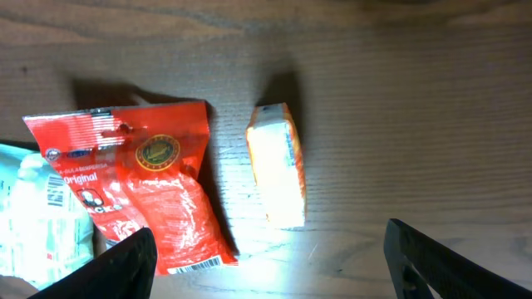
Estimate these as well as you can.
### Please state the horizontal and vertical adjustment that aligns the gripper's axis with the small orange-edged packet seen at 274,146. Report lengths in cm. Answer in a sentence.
The offset is 0.6 cm to the right and 0.6 cm up.

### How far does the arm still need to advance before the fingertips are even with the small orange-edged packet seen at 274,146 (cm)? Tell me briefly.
Approximately 7.3 cm.

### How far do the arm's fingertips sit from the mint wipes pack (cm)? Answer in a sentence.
The gap is 20.9 cm.

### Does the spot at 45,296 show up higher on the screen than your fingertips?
No.

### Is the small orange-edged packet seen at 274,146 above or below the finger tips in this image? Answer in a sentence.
The small orange-edged packet seen at 274,146 appears above the finger tips in the image.

